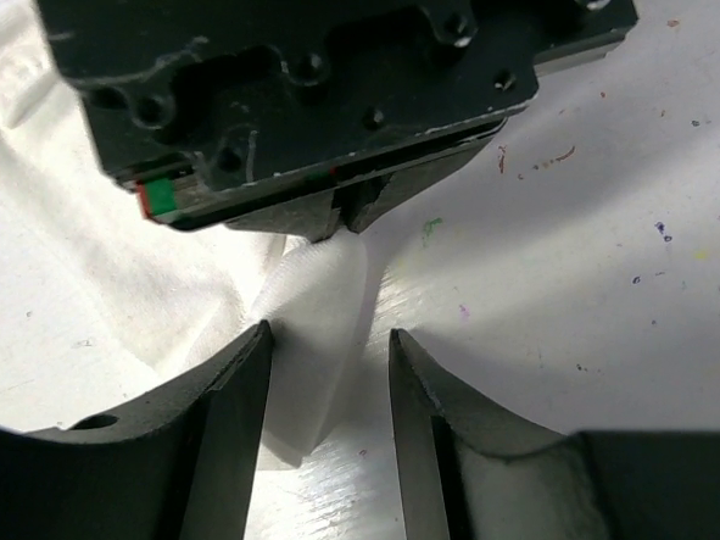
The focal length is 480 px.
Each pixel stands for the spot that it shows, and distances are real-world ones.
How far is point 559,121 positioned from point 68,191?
0.192 meters

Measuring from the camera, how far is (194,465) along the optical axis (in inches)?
3.04

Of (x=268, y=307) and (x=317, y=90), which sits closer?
(x=317, y=90)

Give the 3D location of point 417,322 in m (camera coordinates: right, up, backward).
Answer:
(0.019, -0.017, -0.158)

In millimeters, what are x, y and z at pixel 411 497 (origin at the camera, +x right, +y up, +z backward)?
(10, -46, -95)

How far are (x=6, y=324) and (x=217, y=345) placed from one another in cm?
10.6

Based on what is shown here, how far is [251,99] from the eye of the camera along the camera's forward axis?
64mm

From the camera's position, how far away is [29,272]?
0.655 feet

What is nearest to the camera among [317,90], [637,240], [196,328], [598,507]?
[598,507]

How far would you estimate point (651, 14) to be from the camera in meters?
0.148

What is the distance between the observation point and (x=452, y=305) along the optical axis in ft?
0.512

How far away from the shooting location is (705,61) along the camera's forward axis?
0.471ft

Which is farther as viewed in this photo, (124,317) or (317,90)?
(124,317)

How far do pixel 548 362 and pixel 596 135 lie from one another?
0.235ft

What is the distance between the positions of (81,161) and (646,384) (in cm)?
22.4

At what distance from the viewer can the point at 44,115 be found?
0.668 ft

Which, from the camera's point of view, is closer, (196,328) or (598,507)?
(598,507)

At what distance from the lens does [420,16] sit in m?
0.063

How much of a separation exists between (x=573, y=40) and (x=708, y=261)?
0.339 feet

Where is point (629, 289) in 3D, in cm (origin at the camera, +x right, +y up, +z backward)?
(8.1, -0.6, -14.4)

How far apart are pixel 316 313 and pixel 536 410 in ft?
0.244

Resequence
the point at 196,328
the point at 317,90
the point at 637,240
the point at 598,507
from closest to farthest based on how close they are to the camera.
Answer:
the point at 598,507 → the point at 317,90 → the point at 637,240 → the point at 196,328

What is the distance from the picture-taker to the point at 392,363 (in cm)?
13.8
